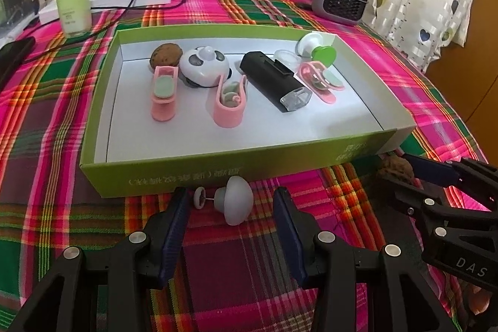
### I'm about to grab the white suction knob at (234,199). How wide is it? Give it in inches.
0.8 in

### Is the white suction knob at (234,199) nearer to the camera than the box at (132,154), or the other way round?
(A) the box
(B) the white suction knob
B

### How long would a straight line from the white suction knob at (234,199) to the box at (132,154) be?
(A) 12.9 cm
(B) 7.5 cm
B

